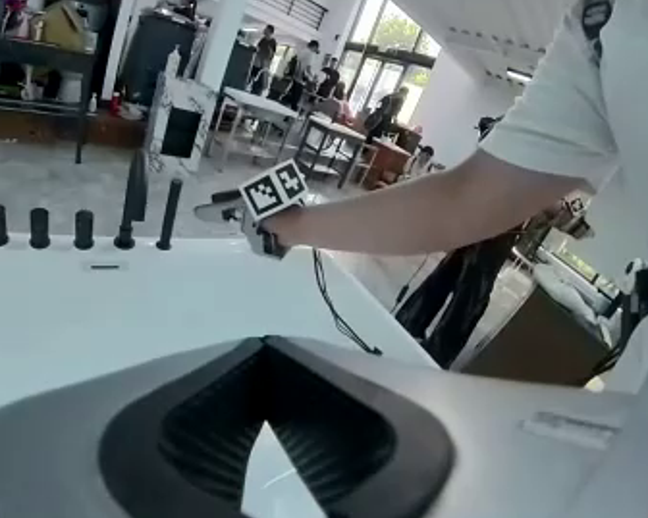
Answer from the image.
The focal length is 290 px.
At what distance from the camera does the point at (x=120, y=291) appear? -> 55.8 centimetres
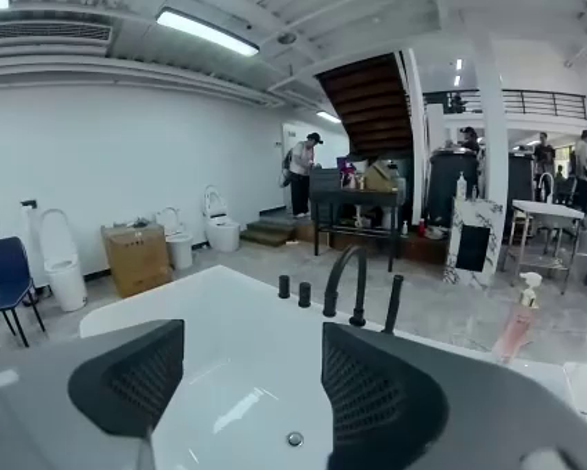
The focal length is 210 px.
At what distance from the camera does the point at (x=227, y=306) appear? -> 97.1 centimetres
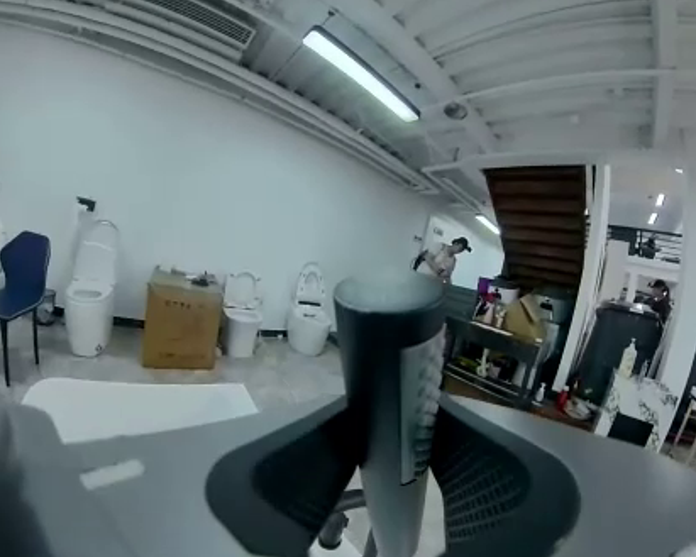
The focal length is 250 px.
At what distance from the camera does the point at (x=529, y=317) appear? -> 193.0 centimetres
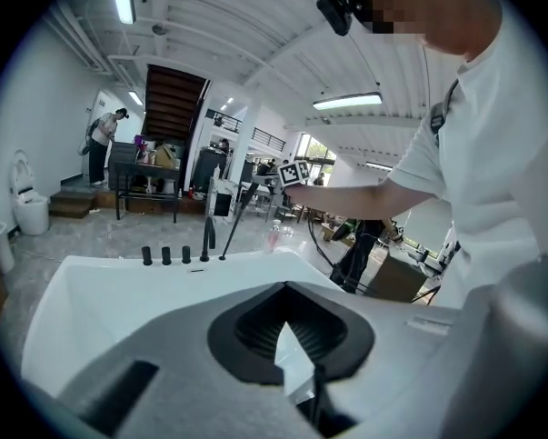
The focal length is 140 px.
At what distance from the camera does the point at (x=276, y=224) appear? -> 94.6 centimetres
